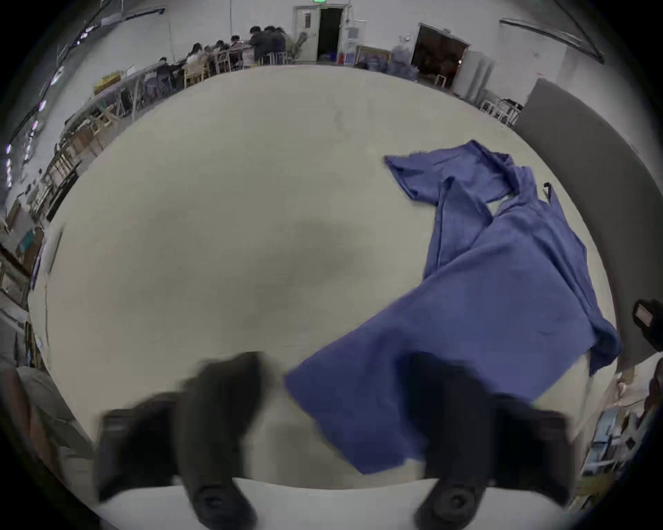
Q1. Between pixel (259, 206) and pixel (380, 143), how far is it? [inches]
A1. 7.5 inches.

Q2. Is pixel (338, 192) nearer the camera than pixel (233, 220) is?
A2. No.

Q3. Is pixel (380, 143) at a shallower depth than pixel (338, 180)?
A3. No.

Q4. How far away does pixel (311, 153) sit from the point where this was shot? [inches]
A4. 8.2 inches.

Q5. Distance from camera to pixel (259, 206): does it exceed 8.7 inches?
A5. No.

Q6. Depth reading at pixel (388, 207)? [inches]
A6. 7.0 inches.

